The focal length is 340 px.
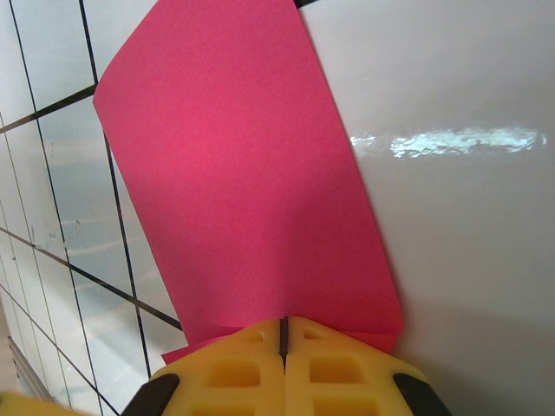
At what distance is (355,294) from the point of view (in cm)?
7.7

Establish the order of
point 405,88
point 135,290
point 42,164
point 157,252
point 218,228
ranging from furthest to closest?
1. point 42,164
2. point 135,290
3. point 157,252
4. point 218,228
5. point 405,88

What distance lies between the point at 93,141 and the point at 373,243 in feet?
0.480

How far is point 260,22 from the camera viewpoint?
7.9 cm

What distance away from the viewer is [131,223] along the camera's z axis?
5.98 inches

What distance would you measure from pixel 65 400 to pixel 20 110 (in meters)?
0.289

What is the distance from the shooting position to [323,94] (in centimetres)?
7.2

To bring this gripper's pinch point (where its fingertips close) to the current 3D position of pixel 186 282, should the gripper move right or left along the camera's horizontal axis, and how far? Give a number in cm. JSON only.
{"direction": "left", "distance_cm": 3.6}

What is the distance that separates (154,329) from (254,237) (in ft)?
0.308

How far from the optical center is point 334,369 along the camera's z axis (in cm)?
7.1

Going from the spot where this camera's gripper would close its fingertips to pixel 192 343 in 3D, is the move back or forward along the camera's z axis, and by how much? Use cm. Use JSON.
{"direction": "forward", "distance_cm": 4.0}

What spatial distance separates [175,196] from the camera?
0.120 m

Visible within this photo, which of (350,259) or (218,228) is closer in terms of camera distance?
(350,259)

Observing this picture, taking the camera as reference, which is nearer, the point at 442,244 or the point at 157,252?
the point at 442,244

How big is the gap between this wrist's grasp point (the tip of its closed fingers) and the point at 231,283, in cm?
2.5

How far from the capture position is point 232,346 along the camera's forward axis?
0.074 m

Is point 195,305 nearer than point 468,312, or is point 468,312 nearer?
point 468,312

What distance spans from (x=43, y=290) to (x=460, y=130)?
35.9 centimetres

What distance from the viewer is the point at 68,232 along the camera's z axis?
220 mm

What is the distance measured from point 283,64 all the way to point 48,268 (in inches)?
11.35

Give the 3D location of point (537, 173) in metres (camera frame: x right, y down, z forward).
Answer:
(0.039, -0.006, 0.051)

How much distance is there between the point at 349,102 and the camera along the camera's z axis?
0.070 metres

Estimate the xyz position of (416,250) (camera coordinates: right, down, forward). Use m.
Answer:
(0.027, 0.007, 0.067)

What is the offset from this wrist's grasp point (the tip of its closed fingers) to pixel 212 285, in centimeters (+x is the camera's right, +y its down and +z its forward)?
(-2.4, -0.9, 2.3)

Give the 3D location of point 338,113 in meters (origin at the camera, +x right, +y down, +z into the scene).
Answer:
(0.013, -0.021, 0.072)

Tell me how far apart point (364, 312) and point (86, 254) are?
18.5 cm

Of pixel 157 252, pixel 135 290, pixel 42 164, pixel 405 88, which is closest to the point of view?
pixel 405 88
